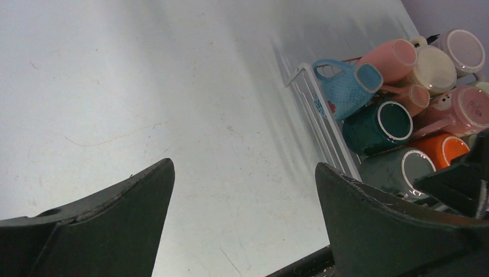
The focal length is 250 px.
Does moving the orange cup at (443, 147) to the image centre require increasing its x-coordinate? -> No
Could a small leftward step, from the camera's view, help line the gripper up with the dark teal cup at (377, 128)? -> No
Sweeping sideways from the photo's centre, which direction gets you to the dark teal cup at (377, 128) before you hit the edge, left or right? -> Right
